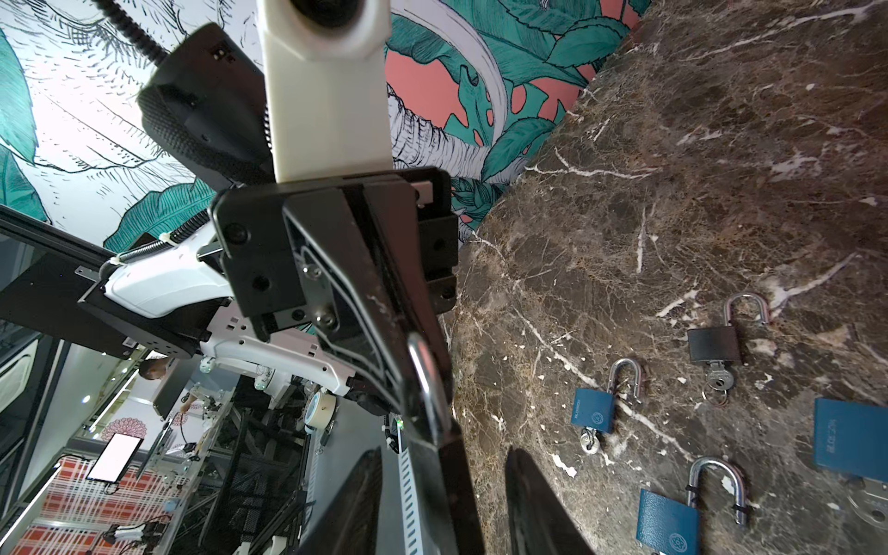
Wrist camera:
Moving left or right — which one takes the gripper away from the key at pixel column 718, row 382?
left
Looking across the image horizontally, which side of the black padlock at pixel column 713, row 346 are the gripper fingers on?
left
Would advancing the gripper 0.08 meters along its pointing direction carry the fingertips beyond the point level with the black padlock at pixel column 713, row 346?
no
